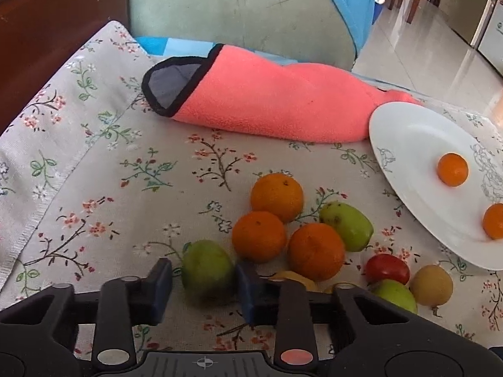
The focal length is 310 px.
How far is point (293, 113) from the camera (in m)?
0.244
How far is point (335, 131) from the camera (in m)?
0.250
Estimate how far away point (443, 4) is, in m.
2.425
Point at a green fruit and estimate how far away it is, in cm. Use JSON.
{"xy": [208, 271], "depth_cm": 14.9}
